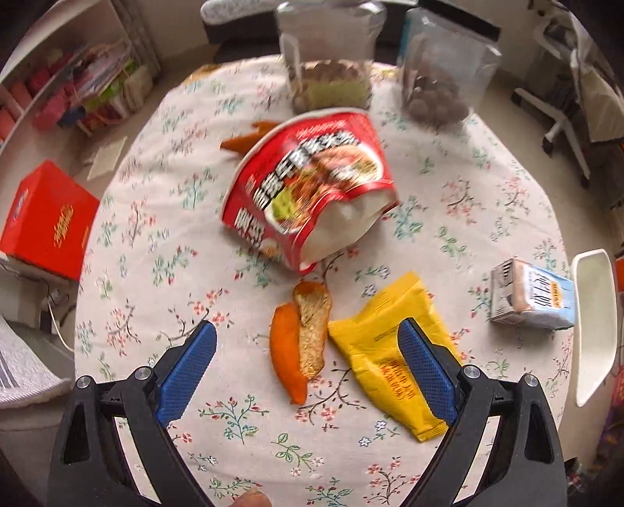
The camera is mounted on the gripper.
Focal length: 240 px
How far is the floral table at (156,242) from me, looking through this camera?
19.6 centimeters

Is the crushed red noodle cup at (308,183) more than 6 centimeters from where the picture was taken?
Yes

Measure the straight-line distance from the yellow wrapper at (394,359) to the crushed red noodle cup at (308,183).
13.0 centimeters

